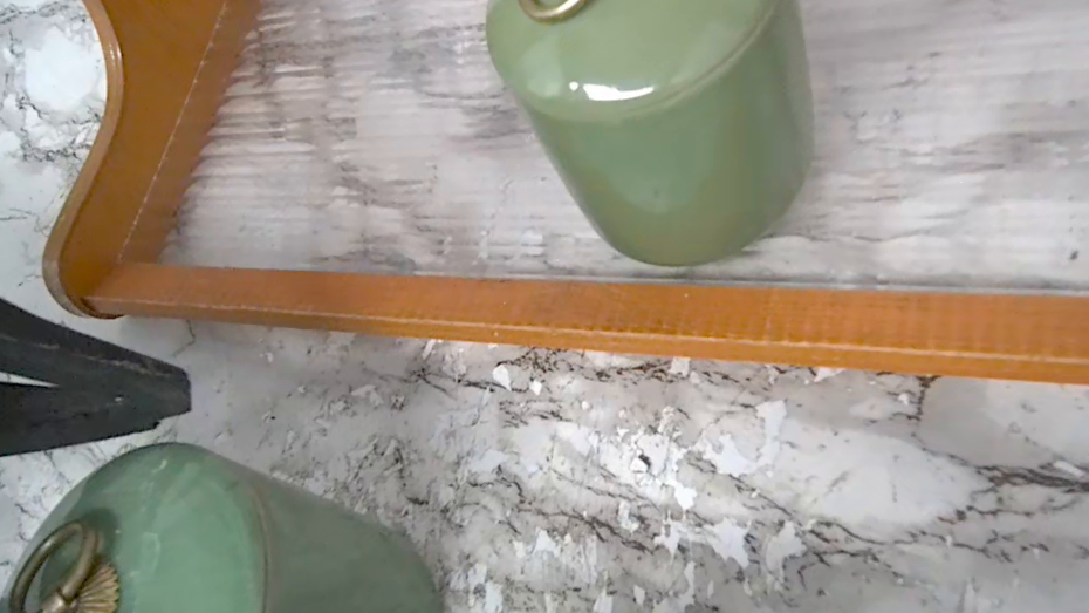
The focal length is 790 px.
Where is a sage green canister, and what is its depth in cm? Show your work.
Location: (648, 50)
Edges: (508, 85), (803, 40)
Apparent size = sqrt((803 - 508)^2 + (85 - 40)^2) = 298 px
Physical size ≈ 6.9 cm
Depth = focal length * physical size / apparent size = 790 * 6.9 / 298 = 18.3 cm
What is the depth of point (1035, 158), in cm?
22.8
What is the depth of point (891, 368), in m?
0.202
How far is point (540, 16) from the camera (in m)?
0.175
